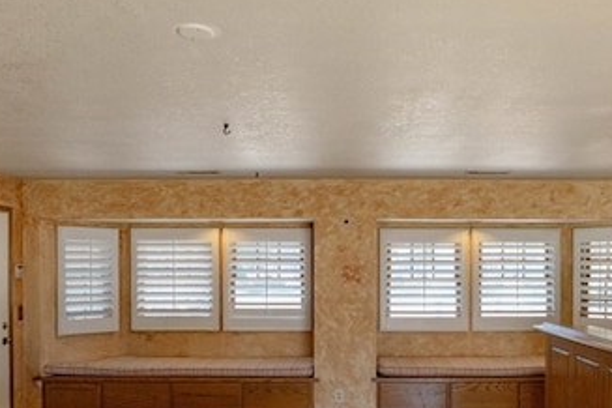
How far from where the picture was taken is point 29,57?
245cm

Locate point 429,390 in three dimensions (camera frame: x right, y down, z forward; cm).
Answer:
(120, 181, 539)

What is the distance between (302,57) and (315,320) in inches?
145

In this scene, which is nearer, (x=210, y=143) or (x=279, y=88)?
(x=279, y=88)

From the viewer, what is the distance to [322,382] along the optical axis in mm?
5530

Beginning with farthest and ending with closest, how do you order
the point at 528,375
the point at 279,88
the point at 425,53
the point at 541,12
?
1. the point at 528,375
2. the point at 279,88
3. the point at 425,53
4. the point at 541,12

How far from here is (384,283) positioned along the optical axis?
6.03m

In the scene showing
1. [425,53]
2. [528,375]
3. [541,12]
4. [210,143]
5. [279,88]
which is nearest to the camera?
[541,12]

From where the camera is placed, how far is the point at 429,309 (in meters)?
5.99

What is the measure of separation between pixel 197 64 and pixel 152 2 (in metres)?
0.57

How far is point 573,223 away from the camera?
5.96 metres

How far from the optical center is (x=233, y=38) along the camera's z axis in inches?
86.7

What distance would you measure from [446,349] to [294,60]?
446 centimetres

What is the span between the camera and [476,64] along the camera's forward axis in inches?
94.1

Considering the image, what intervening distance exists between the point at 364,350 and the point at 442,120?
2954 mm

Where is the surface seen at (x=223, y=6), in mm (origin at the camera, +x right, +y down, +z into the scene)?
(-252, -611, 1936)

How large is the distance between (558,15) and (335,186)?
152 inches

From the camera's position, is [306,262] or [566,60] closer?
[566,60]

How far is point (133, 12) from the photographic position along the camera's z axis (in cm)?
200

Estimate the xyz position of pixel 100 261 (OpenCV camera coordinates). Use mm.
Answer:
(-2106, 612, 6131)

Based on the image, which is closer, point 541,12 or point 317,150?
point 541,12

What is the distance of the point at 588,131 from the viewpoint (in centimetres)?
352

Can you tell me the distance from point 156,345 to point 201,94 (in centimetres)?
404
